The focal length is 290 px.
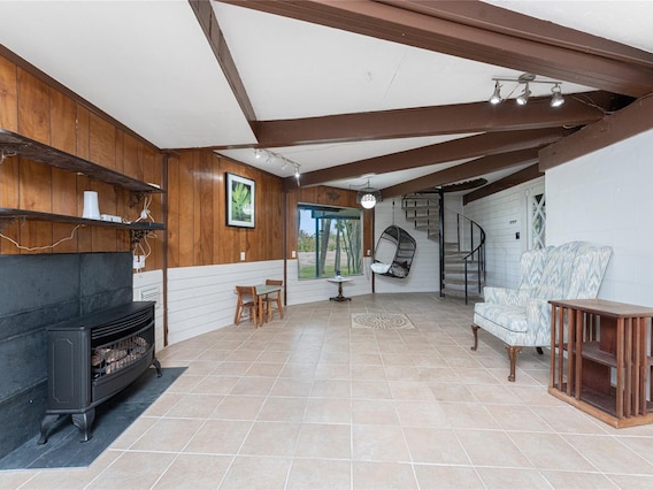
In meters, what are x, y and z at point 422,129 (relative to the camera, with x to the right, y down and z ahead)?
(0.92, -1.11, 2.76)

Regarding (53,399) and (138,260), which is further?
(138,260)

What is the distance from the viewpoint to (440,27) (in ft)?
4.86

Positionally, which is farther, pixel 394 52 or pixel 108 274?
pixel 108 274

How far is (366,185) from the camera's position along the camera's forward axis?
6.53 m

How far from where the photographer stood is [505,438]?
6.00ft

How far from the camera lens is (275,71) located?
2132mm

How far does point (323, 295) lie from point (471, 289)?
3.47 meters

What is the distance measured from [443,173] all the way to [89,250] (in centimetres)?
504

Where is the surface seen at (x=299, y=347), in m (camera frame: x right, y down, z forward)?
(-0.32, 1.23, 3.47)

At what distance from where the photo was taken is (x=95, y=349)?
192cm

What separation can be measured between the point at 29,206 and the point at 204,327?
2564 millimetres

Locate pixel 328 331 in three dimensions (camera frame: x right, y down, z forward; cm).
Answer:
(3, 123, 411)

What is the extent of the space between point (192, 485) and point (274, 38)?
2547 millimetres

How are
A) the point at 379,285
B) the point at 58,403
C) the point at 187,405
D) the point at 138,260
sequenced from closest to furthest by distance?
1. the point at 58,403
2. the point at 187,405
3. the point at 138,260
4. the point at 379,285

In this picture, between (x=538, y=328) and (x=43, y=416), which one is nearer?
(x=43, y=416)

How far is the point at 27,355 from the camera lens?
5.93ft

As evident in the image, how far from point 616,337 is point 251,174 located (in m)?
4.78

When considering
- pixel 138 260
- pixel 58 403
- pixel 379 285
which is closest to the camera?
pixel 58 403

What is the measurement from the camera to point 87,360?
1842 mm

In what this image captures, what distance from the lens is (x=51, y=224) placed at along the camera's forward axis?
204 cm

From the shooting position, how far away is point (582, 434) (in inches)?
73.9

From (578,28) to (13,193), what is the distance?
138 inches
